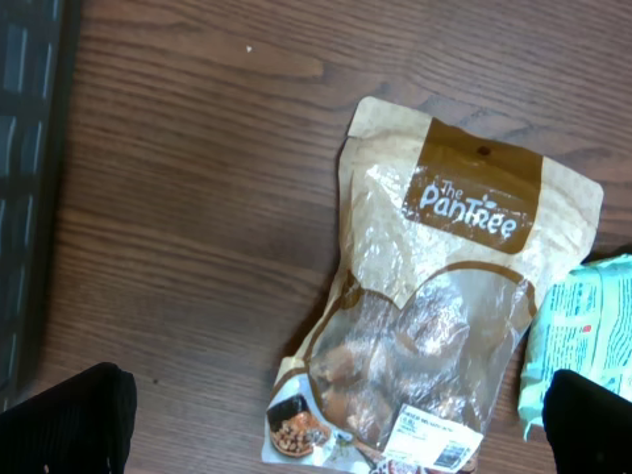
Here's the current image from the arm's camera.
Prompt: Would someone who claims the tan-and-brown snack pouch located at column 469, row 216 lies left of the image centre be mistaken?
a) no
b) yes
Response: b

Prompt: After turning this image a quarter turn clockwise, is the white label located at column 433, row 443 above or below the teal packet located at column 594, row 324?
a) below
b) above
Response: b

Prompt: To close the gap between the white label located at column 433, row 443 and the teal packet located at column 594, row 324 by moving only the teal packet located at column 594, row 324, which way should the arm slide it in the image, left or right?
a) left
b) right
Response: a

